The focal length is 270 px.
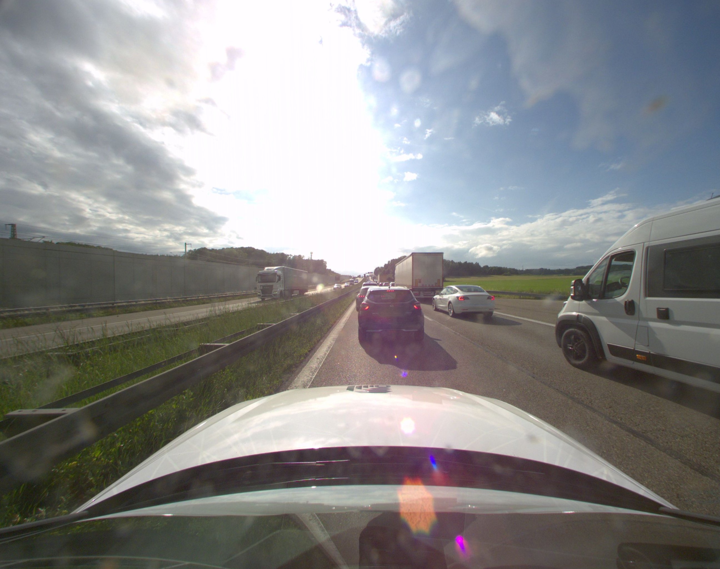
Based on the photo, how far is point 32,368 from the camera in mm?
3169

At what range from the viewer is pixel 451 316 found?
39.9 feet

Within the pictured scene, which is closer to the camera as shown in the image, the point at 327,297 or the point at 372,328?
the point at 372,328

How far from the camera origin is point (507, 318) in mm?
11310

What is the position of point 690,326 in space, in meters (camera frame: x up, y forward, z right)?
(-0.49, 3.09, 3.73)

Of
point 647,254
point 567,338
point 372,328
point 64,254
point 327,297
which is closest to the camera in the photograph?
point 647,254

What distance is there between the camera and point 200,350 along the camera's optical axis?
147 inches

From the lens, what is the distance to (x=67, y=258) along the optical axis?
22.3m

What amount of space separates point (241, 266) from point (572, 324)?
55496 millimetres

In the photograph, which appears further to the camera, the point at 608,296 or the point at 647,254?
the point at 608,296

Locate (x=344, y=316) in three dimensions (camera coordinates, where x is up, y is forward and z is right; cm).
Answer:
(-157, 1293, -98)

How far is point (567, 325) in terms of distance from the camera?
5.11 metres

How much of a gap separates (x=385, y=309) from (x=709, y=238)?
5195 mm

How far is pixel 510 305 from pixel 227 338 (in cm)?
1713

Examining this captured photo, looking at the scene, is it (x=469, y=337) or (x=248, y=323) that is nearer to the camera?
(x=248, y=323)

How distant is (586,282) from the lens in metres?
4.51

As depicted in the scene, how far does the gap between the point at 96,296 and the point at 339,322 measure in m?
27.2

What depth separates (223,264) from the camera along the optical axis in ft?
153

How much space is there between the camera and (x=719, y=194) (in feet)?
10.3

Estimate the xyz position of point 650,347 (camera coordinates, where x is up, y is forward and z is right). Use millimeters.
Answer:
(-839, 3542, 3755)

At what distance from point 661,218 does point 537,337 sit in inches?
180

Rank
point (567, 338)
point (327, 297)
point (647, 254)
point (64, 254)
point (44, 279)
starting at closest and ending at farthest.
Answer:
point (647, 254) < point (567, 338) < point (327, 297) < point (44, 279) < point (64, 254)

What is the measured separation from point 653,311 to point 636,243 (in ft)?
3.12
